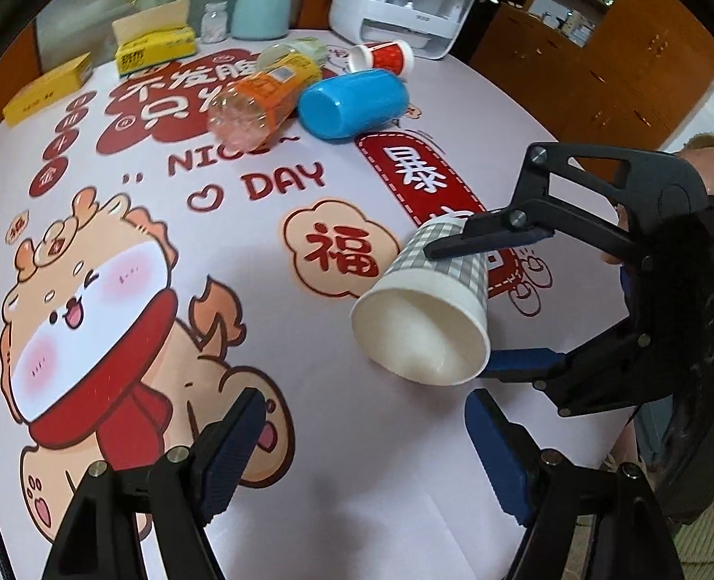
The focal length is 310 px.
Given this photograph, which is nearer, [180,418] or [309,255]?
[180,418]

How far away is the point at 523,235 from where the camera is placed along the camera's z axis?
0.367 feet

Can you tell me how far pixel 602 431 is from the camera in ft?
0.65

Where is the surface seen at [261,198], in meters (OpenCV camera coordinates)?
(-0.072, -0.070, 0.219)

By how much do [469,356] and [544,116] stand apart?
208.6 centimetres

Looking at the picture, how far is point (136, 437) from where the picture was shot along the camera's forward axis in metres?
0.12

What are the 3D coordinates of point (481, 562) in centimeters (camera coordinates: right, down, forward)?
(8.0, 17.2, 12.7)

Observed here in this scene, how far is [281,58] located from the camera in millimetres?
245

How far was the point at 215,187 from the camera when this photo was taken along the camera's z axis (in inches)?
8.46

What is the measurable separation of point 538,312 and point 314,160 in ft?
0.78

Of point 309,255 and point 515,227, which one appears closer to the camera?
point 515,227

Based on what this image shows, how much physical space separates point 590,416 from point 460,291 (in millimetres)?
210

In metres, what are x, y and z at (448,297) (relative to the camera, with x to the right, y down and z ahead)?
(0.039, 0.003, 0.129)

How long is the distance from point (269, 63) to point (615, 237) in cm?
35.6

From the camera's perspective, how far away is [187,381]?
14.6 cm

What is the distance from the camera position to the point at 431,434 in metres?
0.17

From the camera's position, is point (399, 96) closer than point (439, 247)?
No

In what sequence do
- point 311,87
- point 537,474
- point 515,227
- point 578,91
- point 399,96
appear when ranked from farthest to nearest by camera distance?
point 578,91, point 399,96, point 311,87, point 515,227, point 537,474

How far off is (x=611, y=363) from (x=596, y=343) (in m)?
0.01

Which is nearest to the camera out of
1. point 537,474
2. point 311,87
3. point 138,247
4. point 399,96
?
point 537,474

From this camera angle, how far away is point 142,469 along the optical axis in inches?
2.37

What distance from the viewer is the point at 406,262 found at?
0.15 metres

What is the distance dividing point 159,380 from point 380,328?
0.417 ft
